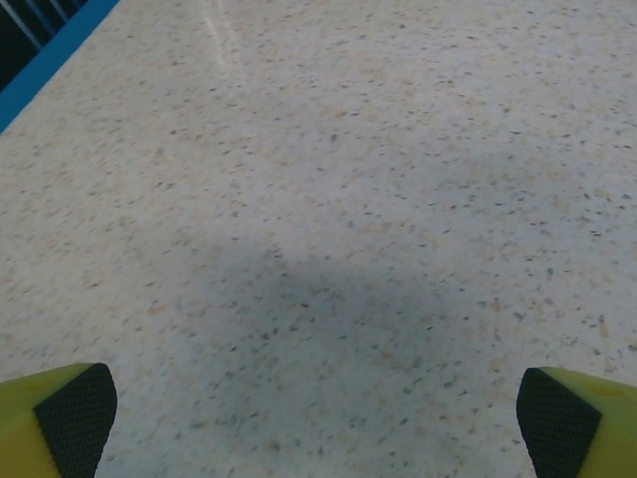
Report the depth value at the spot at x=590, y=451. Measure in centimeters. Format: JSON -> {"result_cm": 7.1}
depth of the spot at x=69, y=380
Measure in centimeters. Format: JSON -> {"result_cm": 7.8}
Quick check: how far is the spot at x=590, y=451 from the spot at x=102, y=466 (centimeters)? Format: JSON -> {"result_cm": 17.0}
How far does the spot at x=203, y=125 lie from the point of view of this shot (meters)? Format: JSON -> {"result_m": 0.256}
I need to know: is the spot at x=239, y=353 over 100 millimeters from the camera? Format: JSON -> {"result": true}
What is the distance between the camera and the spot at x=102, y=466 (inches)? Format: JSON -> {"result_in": 6.5}
